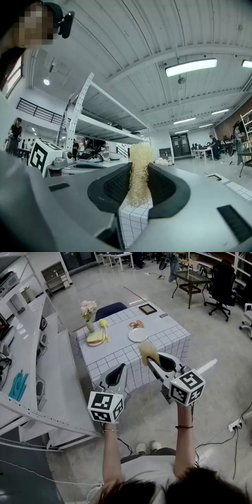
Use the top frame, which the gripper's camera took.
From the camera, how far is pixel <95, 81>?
Close to 157.5 centimetres.
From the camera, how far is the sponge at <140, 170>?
Close to 9.3 centimetres.
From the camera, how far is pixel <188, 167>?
Close to 270.7 centimetres.
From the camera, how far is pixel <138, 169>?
Close to 9.4 centimetres.
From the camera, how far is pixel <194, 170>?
Close to 205.7 centimetres.
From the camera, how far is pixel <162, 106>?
Close to 270.3 centimetres.
